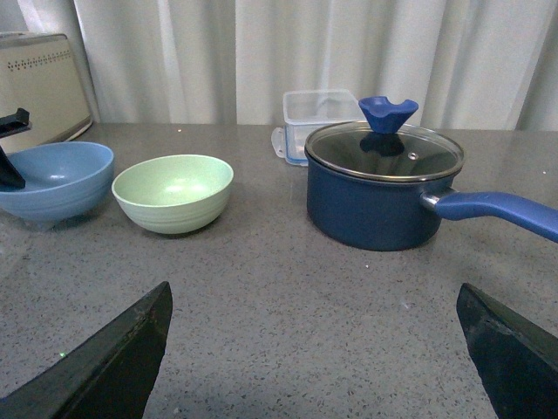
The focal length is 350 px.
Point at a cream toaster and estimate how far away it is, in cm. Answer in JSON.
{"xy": [39, 78], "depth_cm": 57.7}
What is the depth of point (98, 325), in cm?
28.1
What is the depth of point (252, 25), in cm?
64.4
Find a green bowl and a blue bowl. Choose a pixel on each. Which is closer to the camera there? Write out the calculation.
Green bowl: pixel (171, 194), depth ≈ 44.4 cm
Blue bowl: pixel (82, 187), depth ≈ 35.7 cm
Depths: 35.7 < 44.4
Answer: blue bowl
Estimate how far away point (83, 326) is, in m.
0.279
